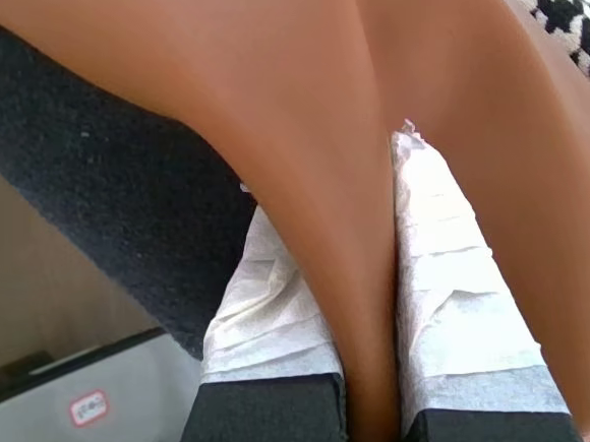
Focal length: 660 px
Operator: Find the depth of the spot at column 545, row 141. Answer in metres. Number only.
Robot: 0.130
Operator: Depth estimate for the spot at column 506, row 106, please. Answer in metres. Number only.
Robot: 0.131
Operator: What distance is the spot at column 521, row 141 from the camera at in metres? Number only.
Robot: 0.130
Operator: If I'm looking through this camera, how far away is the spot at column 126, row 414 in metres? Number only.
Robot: 0.644
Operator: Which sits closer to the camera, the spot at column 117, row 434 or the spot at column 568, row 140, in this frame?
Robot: spot at column 568, row 140
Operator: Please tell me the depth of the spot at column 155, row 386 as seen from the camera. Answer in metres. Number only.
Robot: 0.665
